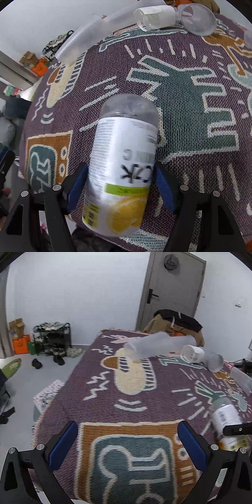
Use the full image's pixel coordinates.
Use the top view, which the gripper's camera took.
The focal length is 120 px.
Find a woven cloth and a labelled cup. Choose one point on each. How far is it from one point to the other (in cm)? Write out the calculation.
Woven cloth: pixel (185, 108), depth ≈ 13.4 cm
Labelled cup: pixel (123, 165), depth ≈ 8.5 cm
Difference in the image plane ≈ 9.8 cm
Depth difference = 13.4 − 8.5 = 4.9 cm
Straight-line distance = √(difference in the image plane² + depth difference²) = √(9.8² + 4.9²) = 11.0 cm
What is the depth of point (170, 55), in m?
0.16
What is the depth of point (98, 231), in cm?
7.5
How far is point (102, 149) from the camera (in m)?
0.09
